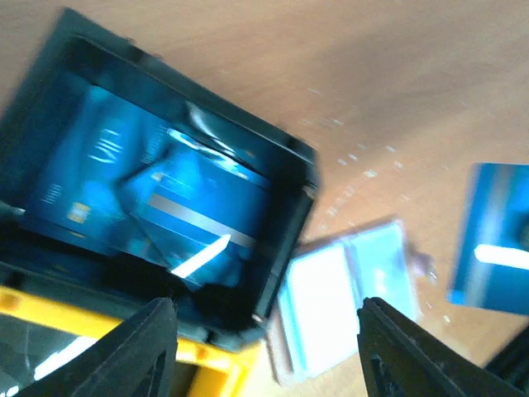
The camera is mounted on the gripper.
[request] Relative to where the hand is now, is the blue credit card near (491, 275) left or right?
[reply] right
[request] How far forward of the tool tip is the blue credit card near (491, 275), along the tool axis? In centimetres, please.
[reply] 7.0
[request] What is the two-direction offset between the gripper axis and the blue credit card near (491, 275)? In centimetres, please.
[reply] 12.2 to the right, 3.8 down
